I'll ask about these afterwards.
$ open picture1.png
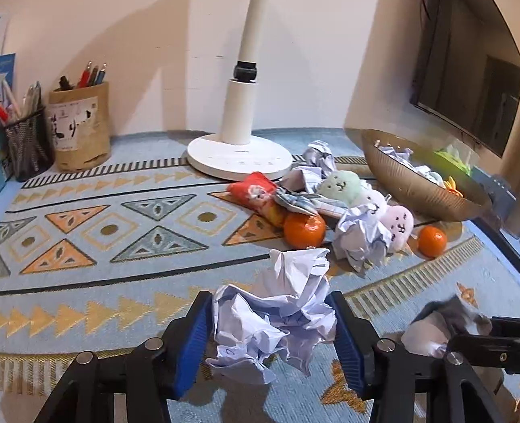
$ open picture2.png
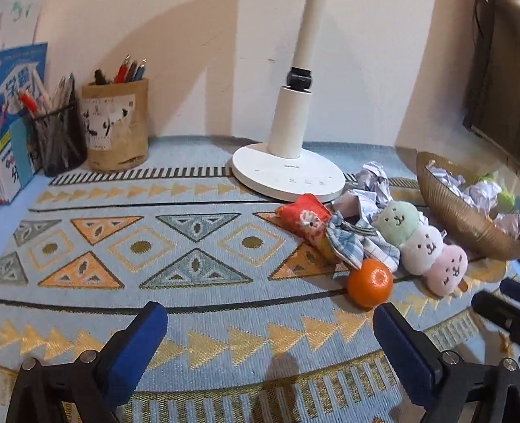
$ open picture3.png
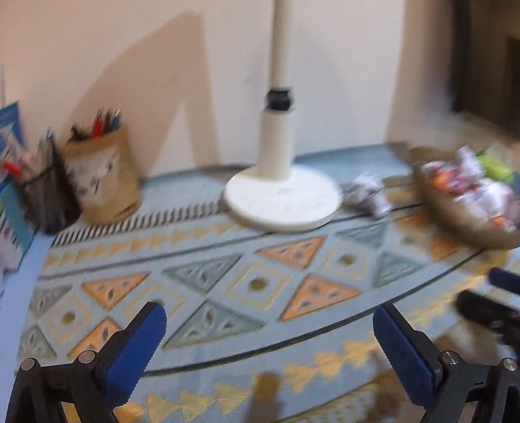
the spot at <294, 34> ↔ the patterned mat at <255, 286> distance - 355 mm
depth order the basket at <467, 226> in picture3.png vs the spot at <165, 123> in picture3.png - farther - the spot at <165, 123> in picture3.png
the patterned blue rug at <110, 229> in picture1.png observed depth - 206 mm
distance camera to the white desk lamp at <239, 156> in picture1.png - 339 mm
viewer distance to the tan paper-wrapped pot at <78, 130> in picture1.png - 255 mm
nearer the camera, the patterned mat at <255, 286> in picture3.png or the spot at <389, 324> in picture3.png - the spot at <389, 324> in picture3.png
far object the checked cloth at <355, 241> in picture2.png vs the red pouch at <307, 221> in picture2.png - the red pouch
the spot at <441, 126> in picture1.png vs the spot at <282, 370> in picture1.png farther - the spot at <441, 126> in picture1.png
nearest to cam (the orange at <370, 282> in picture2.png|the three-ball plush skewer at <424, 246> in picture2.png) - the orange
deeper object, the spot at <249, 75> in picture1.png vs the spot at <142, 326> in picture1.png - the spot at <249, 75> in picture1.png
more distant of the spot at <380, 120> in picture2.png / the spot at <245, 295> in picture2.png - the spot at <380, 120> in picture2.png
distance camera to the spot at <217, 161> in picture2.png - 349 mm
